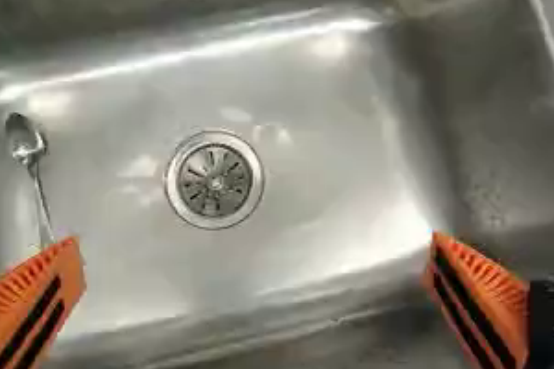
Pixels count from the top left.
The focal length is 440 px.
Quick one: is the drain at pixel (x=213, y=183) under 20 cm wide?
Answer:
yes
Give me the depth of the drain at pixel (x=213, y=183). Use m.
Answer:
about 0.51 m
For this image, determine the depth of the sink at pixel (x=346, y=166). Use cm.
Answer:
about 52 cm
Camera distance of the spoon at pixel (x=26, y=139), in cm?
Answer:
about 49 cm
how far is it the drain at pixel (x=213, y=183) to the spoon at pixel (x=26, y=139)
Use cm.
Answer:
about 21 cm
